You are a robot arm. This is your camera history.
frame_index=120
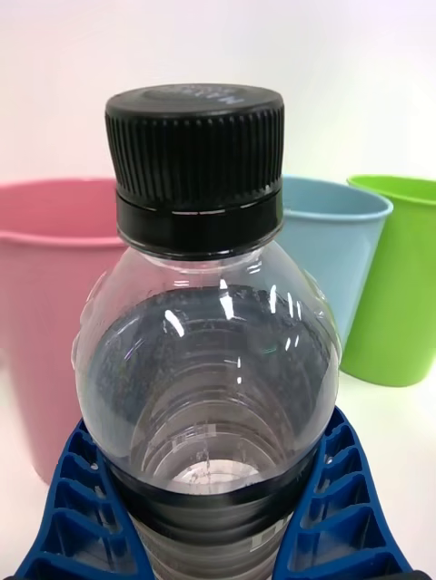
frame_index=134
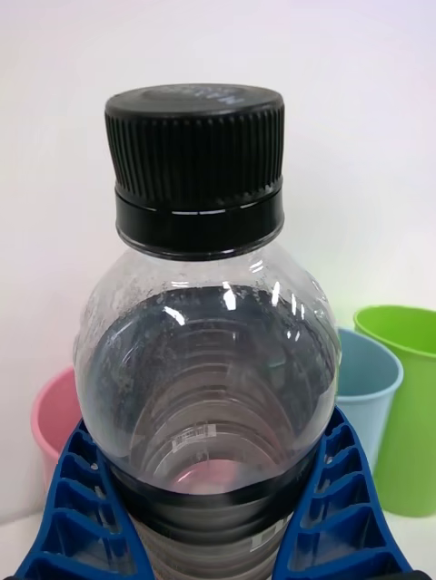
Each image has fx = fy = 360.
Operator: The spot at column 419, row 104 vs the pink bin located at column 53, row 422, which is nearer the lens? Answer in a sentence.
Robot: When the spot at column 419, row 104 and the pink bin located at column 53, row 422 are compared by distance to the camera, the closer is the pink bin located at column 53, row 422.
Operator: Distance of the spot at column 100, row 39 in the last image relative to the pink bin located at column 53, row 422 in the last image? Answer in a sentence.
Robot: The distance separating the pink bin located at column 53, row 422 in the last image and the spot at column 100, row 39 in the last image is roughly 0.330 m.
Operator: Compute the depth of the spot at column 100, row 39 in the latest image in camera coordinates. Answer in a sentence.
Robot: The distance between the camera and the spot at column 100, row 39 in the latest image comes out to 0.312 m.
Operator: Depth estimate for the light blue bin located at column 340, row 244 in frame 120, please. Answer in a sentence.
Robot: Seen from the camera, the light blue bin located at column 340, row 244 in frame 120 lies at a depth of 0.271 m.
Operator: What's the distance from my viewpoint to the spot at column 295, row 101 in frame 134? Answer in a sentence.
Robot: In camera coordinates, the spot at column 295, row 101 in frame 134 has a depth of 0.392 m.
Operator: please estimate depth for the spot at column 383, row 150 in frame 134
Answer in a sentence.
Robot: The distance between the lens and the spot at column 383, row 150 in frame 134 is 0.459 m.
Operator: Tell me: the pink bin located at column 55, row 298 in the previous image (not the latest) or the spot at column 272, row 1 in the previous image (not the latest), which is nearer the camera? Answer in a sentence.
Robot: Of the pink bin located at column 55, row 298 in the previous image (not the latest) and the spot at column 272, row 1 in the previous image (not the latest), the one in front from the camera's view is the pink bin located at column 55, row 298 in the previous image (not the latest).
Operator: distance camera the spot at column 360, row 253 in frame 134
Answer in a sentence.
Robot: The camera depth at the spot at column 360, row 253 in frame 134 is 0.500 m.
